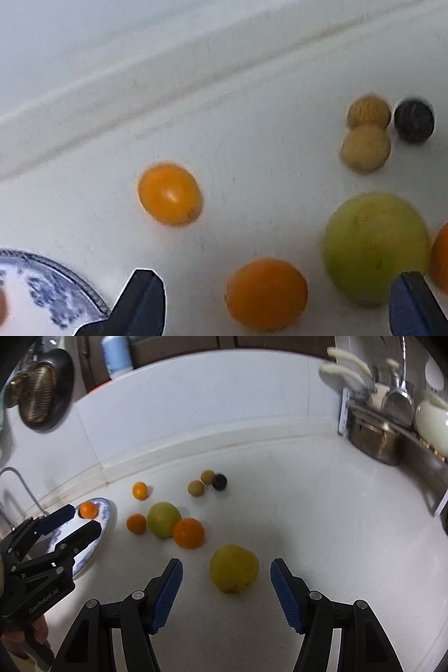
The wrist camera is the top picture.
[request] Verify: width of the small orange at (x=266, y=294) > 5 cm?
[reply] no
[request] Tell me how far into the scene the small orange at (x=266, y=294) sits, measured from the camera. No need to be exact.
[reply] 19 cm
